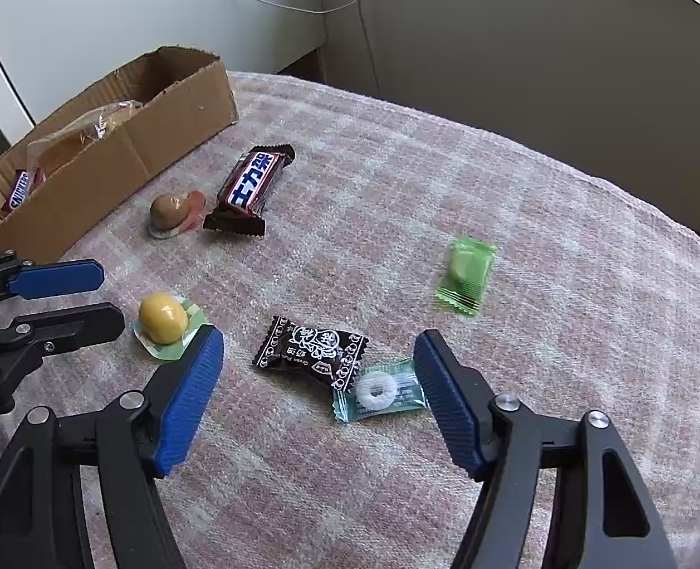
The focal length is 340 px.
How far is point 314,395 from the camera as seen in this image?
155 millimetres

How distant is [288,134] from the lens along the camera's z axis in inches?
10.02

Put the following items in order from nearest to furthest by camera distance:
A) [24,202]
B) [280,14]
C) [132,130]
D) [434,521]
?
1. [434,521]
2. [24,202]
3. [132,130]
4. [280,14]

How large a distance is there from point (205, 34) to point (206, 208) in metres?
0.399

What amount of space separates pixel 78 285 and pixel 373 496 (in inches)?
7.35

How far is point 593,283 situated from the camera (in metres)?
0.172

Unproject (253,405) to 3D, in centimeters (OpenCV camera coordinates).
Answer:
(-4.4, 5.8, 15.1)

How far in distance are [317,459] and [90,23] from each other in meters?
0.505

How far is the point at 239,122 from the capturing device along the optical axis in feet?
0.893

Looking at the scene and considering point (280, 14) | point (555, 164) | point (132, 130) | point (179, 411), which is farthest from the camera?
point (280, 14)

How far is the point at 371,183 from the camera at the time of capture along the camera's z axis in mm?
221

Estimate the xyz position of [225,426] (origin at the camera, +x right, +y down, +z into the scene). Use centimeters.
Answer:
(-5.7, 6.9, 14.6)

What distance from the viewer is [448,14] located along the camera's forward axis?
45.7 centimetres

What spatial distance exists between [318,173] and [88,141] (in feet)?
0.624

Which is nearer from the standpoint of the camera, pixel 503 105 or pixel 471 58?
pixel 471 58

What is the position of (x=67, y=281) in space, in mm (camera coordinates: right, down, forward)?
(-155, 3, 143)

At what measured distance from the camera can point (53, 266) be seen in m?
0.135

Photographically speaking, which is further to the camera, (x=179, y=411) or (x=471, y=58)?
(x=471, y=58)

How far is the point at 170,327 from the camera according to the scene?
0.527 feet

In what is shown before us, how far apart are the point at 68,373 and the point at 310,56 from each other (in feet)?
2.602

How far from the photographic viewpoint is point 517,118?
1.813 feet

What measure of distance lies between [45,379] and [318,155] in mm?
253

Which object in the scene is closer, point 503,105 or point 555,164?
point 555,164
